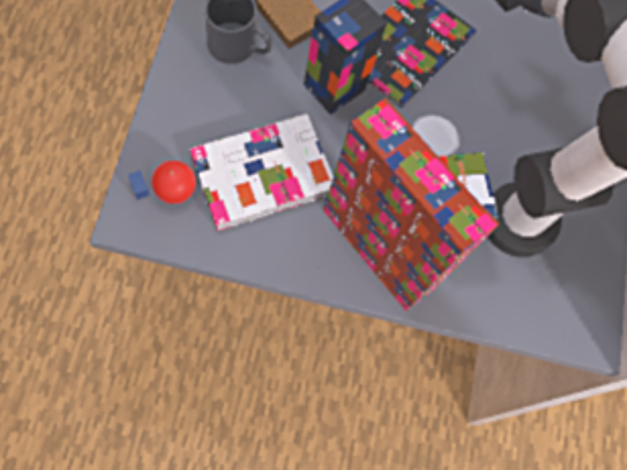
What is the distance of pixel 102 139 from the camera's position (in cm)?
196.9

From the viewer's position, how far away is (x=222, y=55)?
120.4 cm

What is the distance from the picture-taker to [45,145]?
1.95 meters

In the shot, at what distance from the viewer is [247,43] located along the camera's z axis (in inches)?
46.71

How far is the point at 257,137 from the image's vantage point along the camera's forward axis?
115.9 centimetres

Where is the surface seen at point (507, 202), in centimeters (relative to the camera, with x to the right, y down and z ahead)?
(28.7, -4.9, 113.7)

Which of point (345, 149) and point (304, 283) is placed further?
point (304, 283)

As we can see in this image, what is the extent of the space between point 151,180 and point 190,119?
13.6cm

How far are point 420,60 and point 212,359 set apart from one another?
0.92m

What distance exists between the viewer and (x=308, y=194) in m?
1.14

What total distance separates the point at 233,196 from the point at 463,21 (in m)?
0.51

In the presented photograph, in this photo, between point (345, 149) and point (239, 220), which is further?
point (239, 220)

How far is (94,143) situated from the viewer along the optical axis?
1963 mm

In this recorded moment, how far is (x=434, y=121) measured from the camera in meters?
1.10

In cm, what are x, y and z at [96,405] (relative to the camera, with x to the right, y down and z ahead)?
(-50.8, 40.0, 175.9)

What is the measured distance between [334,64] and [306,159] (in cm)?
15.6
